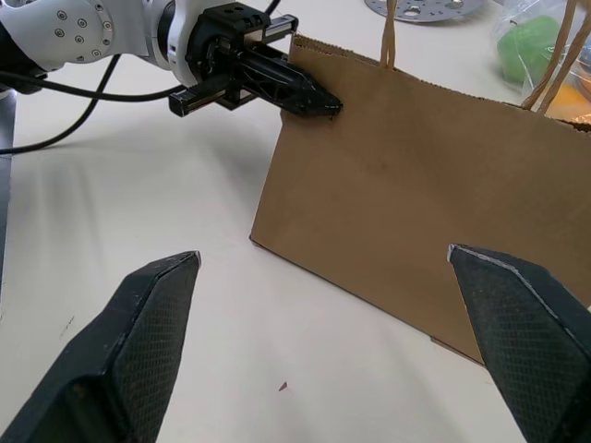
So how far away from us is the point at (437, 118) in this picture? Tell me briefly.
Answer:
About 18.9 centimetres from the camera.
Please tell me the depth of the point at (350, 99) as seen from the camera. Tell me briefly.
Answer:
Roughly 20.9 centimetres.
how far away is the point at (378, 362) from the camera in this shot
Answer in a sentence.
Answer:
It's about 24.4 centimetres away.
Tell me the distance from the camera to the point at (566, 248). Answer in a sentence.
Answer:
I'd estimate 18.5 centimetres.
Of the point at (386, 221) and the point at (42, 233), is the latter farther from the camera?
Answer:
yes
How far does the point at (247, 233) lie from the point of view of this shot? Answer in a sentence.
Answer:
The depth is 30.4 centimetres.
